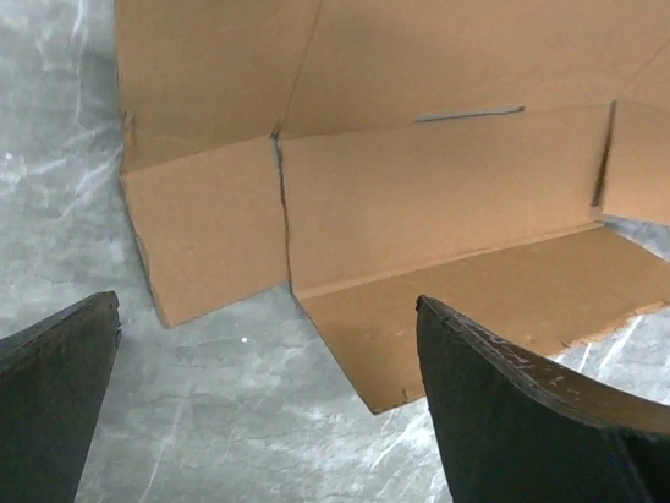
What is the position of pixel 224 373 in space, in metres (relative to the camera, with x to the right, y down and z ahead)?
(-0.044, 0.049, 0.207)

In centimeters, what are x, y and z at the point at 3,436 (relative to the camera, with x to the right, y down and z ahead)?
(-5.6, 3.1, 8.3)

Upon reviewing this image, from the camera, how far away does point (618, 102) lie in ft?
0.86

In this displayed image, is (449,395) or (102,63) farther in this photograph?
(102,63)

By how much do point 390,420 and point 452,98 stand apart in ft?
0.48

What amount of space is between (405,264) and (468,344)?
0.13 metres

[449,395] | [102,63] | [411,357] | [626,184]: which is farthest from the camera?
[626,184]

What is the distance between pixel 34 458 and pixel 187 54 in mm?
104

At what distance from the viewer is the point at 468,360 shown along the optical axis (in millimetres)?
106

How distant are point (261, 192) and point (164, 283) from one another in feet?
0.16

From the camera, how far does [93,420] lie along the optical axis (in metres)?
0.12

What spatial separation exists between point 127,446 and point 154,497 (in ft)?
0.09

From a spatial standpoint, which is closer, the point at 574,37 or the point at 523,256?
the point at 574,37

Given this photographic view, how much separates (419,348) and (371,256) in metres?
0.09

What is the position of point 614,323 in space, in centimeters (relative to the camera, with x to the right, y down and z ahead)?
(10.6, 2.7, 21.0)

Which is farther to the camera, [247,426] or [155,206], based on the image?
[247,426]

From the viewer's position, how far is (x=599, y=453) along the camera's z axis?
0.06 meters

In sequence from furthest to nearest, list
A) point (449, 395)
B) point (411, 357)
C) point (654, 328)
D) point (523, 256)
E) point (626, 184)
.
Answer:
point (654, 328) → point (626, 184) → point (523, 256) → point (411, 357) → point (449, 395)

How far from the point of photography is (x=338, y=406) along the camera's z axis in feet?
0.78

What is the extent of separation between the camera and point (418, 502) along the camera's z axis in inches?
10.86

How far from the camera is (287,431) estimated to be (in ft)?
0.75

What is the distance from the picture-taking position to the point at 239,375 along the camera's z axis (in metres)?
0.21

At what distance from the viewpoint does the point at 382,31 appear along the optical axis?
0.529ft
